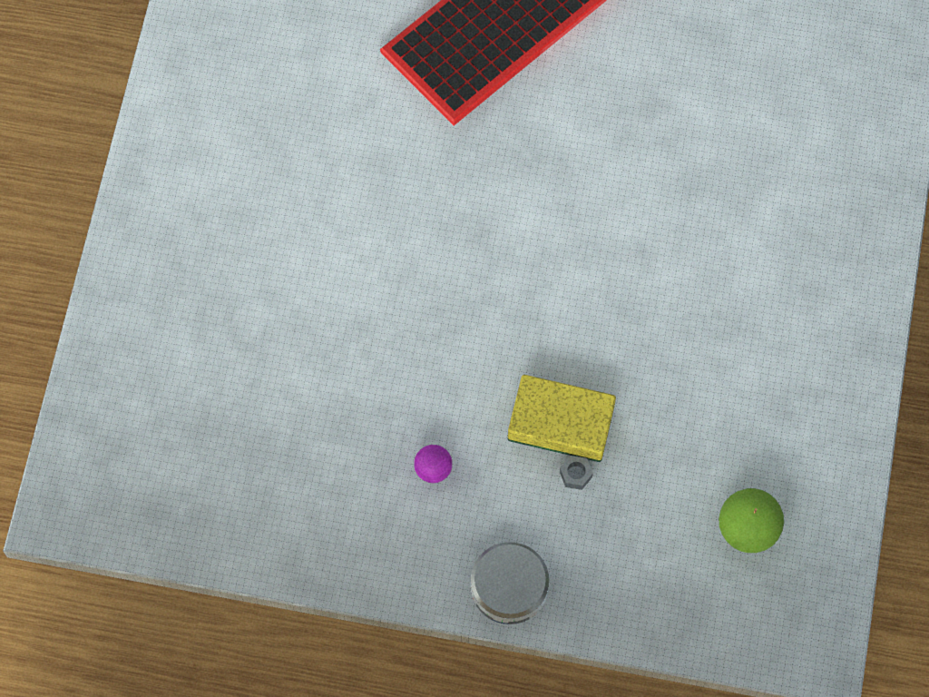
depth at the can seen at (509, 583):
8 feet.
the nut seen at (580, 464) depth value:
9 feet.
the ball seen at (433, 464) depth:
9 feet.
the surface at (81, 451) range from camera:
9 feet.
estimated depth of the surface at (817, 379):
9 feet.
